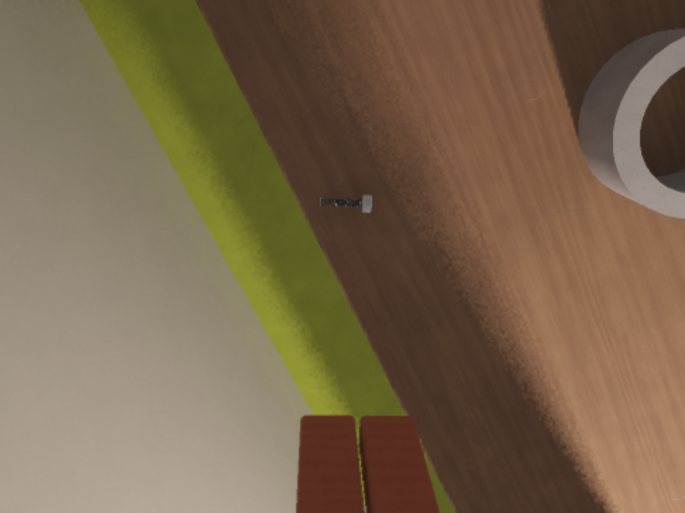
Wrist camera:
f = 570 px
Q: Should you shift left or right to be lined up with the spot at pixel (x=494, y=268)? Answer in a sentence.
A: To reach the spot at pixel (x=494, y=268), the hand has to go right.
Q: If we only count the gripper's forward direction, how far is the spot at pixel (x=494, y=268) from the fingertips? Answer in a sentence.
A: In the pointing direction, the distance still to close between the jaws and the spot at pixel (x=494, y=268) is 25.9 cm.
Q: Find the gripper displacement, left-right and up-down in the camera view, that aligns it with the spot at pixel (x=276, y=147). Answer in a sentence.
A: For a straight-on approach to the spot at pixel (x=276, y=147), shift the end effector 3.5 cm to the left and 3.0 cm up.
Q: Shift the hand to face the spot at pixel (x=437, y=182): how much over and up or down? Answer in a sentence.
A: The alignment correction needed for the spot at pixel (x=437, y=182) in the gripper frame is 7.0 cm to the right and 0.7 cm up.
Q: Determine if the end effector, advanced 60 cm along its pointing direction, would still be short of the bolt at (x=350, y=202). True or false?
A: false
